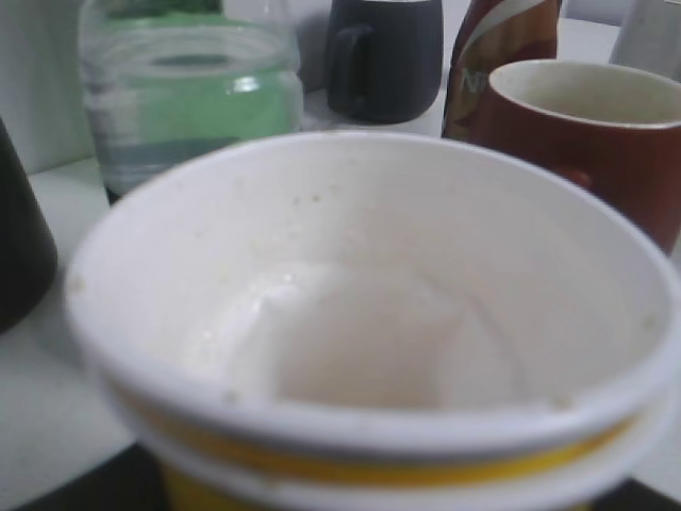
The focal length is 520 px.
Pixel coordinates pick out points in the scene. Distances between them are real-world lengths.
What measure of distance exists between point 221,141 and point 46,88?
232 mm

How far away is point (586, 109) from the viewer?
9.13 inches

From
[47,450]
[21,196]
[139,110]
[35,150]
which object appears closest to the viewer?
[139,110]

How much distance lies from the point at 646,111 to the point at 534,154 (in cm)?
6.9

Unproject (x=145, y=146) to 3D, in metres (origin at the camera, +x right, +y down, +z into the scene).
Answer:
(-0.049, -0.023, 0.133)

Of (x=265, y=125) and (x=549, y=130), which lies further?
(x=549, y=130)

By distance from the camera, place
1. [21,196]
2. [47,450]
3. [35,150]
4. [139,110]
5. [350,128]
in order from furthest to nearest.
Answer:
1. [350,128]
2. [35,150]
3. [21,196]
4. [47,450]
5. [139,110]

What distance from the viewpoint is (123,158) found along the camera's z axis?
0.14m

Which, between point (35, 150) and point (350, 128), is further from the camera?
point (350, 128)

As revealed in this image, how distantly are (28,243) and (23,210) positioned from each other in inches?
0.52

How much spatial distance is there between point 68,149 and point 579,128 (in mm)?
294

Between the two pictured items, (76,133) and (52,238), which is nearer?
(52,238)

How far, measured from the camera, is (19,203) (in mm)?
207

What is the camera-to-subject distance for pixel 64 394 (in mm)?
177

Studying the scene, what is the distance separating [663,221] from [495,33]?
140 mm

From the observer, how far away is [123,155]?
0.13 metres

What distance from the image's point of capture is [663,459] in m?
0.16

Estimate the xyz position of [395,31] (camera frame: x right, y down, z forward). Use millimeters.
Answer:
(37, -138, 351)

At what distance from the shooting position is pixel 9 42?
0.29 metres

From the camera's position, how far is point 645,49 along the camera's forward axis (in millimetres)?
371

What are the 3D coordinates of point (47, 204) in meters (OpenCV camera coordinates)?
(-0.159, -0.018, 0.286)

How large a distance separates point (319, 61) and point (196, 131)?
33.2 centimetres

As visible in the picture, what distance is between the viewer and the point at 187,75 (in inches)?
5.10
